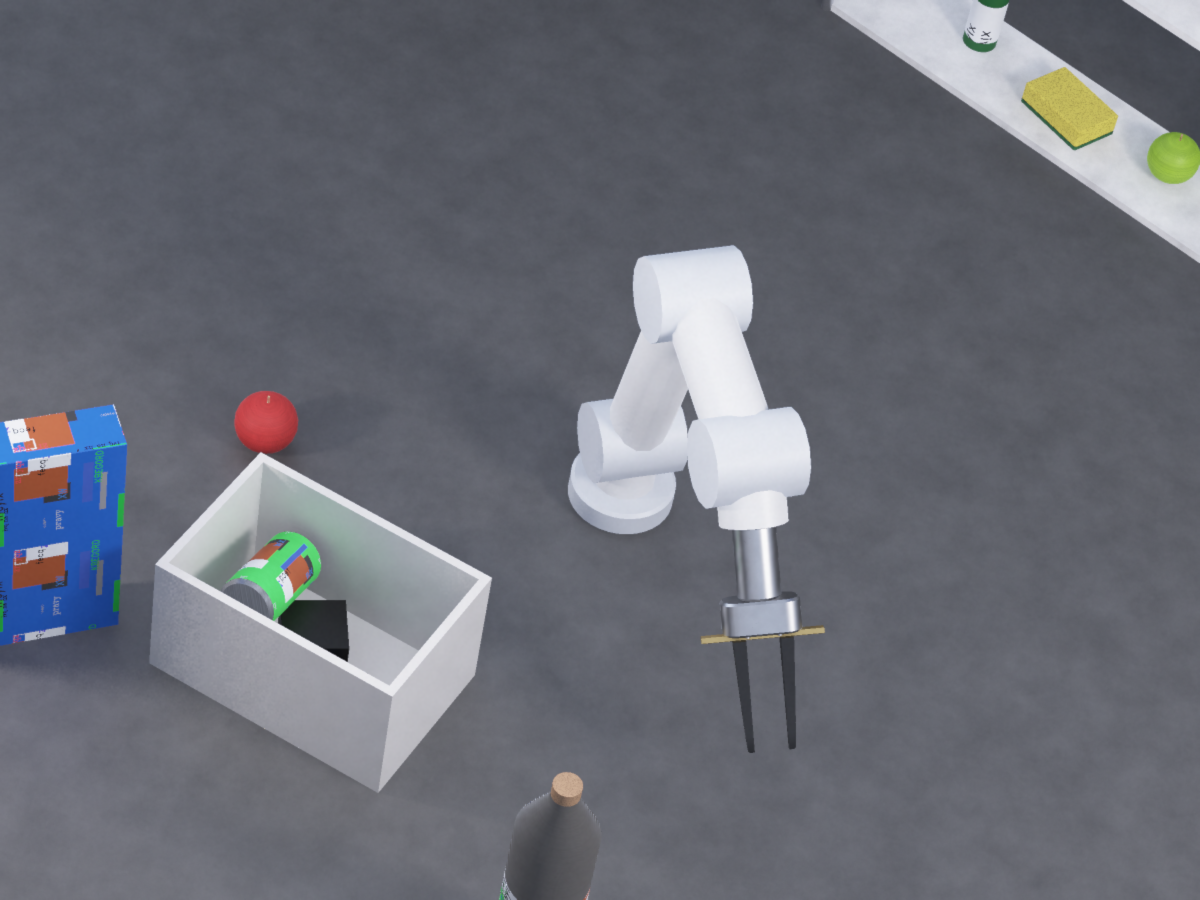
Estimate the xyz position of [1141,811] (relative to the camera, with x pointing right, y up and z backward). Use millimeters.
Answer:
(604, -403, -3803)

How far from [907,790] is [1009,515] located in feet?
1.470

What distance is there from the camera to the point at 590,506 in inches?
155.63

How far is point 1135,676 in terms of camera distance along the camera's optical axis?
3934 millimetres

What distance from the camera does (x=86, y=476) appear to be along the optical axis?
3578 mm

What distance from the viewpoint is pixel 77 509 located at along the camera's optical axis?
3.613 meters

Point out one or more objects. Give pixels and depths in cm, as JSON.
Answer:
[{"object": "bottle", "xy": [553, 846], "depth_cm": 335.2}]

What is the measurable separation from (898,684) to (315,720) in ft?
2.240

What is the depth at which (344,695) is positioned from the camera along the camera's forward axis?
3.597 metres

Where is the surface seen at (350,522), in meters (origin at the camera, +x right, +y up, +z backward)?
(-0.273, -0.079, -3.731)

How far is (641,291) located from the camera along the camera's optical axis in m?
3.668

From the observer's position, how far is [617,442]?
388.2cm

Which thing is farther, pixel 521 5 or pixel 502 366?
pixel 521 5

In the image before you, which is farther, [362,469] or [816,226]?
[816,226]

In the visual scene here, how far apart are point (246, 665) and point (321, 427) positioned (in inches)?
17.66

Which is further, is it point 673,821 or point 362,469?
point 362,469

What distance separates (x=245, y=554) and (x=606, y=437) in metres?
0.429

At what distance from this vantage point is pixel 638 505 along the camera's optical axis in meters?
3.959
